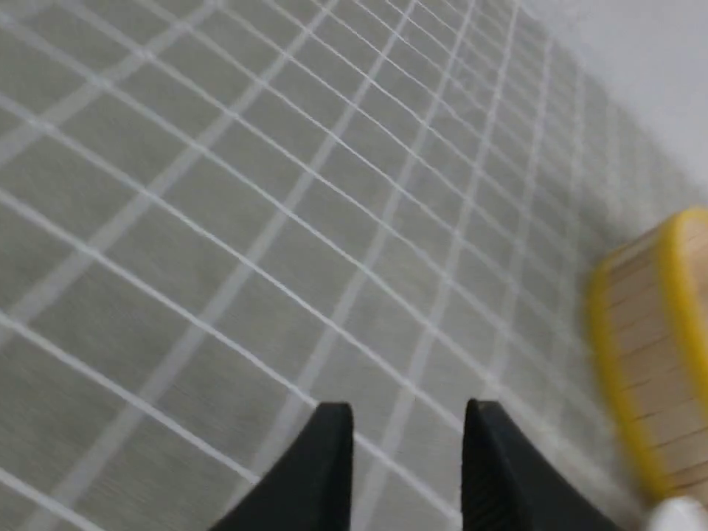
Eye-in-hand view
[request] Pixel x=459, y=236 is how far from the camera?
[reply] 15.7 inches
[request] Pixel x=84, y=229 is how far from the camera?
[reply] 9.5 inches
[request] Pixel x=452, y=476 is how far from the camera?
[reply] 11.6 inches
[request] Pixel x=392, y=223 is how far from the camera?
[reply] 14.2 inches
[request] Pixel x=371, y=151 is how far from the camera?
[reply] 15.2 inches
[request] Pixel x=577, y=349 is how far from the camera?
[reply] 16.6 inches
